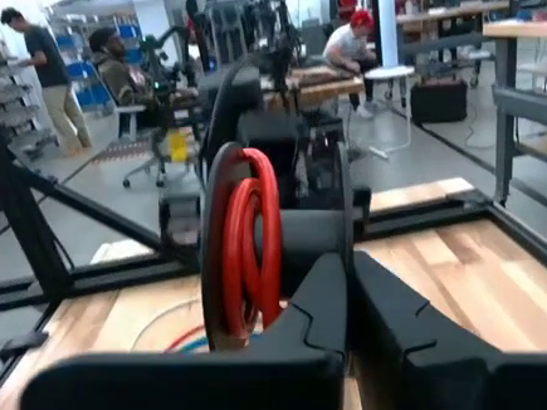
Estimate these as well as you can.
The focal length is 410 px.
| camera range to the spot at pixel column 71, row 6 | 4.97 metres. |
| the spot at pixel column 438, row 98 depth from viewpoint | 3.72 metres. |
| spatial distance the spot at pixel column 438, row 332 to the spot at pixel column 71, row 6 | 5.97 metres. |
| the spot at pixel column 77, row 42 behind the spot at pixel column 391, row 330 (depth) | 5.05 metres. |
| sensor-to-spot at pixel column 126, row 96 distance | 3.23 metres. |
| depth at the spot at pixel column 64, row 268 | 0.70 metres. |
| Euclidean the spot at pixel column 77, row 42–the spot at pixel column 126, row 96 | 2.54 metres. |
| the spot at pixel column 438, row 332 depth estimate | 0.06 metres. |
